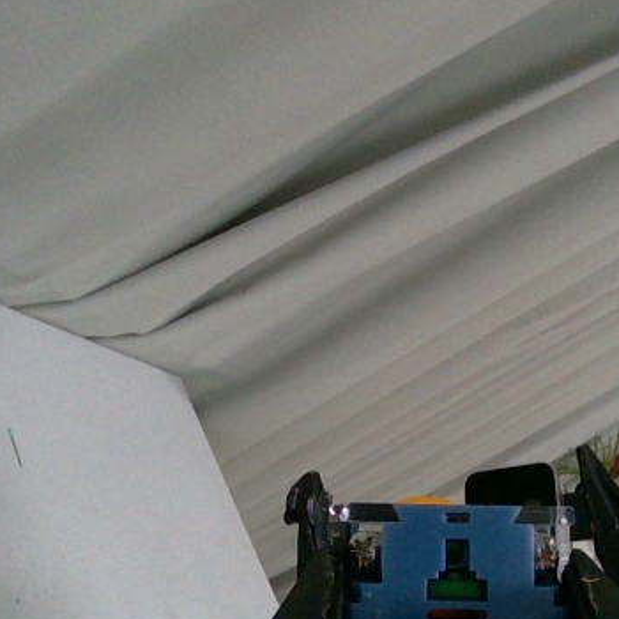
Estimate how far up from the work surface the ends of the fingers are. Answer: 34.4 cm
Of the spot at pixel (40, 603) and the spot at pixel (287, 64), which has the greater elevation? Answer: The spot at pixel (287, 64)
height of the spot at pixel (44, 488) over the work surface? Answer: 0.0 cm
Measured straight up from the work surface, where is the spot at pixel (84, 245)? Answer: 12.3 cm
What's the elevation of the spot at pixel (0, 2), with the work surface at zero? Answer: 23.5 cm
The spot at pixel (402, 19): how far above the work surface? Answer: 45.1 cm
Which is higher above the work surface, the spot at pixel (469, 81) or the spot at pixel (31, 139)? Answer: The spot at pixel (469, 81)
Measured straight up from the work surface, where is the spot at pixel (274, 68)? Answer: 34.9 cm
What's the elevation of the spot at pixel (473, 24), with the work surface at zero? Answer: 50.4 cm
